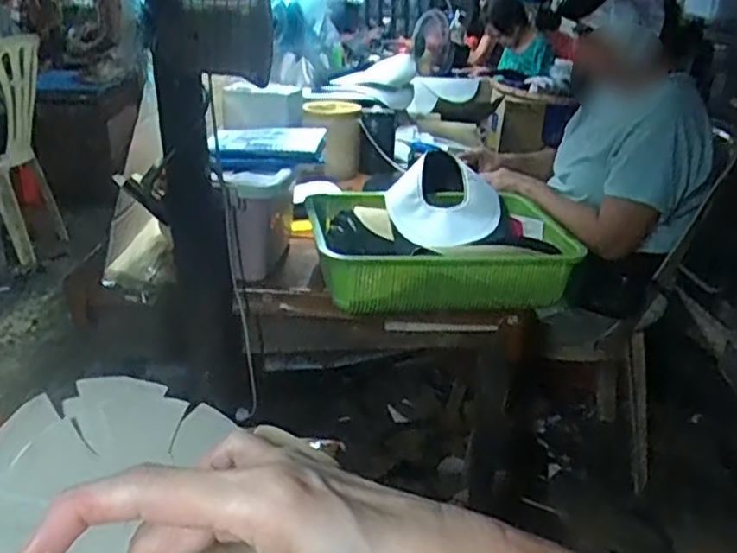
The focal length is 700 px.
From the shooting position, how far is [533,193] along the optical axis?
4.561ft

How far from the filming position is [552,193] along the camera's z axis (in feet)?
4.62

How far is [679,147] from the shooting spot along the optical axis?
3.560 feet

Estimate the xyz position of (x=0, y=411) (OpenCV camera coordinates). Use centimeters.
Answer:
(-97.6, 35.9, 184.5)

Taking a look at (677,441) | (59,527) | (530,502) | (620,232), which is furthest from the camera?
(677,441)

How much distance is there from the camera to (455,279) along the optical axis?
983 mm

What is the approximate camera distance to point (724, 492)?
5.103ft

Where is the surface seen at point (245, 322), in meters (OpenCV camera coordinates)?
(-0.190, 0.072, 1.076)

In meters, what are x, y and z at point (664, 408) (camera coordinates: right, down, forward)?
(0.815, 0.363, 1.913)

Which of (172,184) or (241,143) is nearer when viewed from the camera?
(172,184)

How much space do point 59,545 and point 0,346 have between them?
2066 millimetres

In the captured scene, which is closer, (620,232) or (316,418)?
(620,232)

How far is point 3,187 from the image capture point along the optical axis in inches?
92.51

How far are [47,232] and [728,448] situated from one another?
238.7 cm

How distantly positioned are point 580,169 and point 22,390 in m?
1.51

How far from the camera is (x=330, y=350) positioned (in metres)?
1.14

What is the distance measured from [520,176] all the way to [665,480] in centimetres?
79.0

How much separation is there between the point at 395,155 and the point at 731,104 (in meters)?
0.83

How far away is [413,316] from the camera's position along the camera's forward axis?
105.6cm

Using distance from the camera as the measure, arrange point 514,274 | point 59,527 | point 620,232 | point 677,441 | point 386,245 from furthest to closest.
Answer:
1. point 677,441
2. point 620,232
3. point 386,245
4. point 514,274
5. point 59,527

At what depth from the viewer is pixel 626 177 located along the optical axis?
118.8 cm

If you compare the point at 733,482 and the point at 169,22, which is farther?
the point at 733,482

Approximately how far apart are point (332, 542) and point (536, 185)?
1248mm
